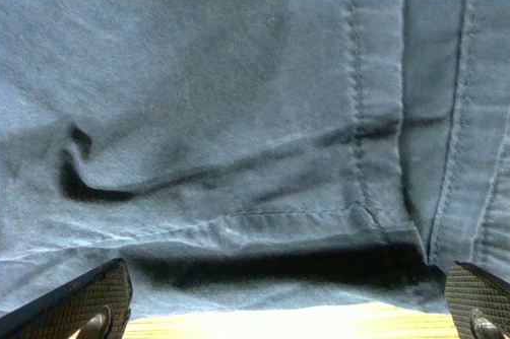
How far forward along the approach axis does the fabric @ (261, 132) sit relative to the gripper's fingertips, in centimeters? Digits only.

2.6

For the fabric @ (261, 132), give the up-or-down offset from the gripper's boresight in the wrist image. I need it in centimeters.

up 3.4

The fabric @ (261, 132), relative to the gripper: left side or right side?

left

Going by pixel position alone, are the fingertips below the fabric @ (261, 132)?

yes

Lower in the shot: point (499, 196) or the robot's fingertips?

the robot's fingertips

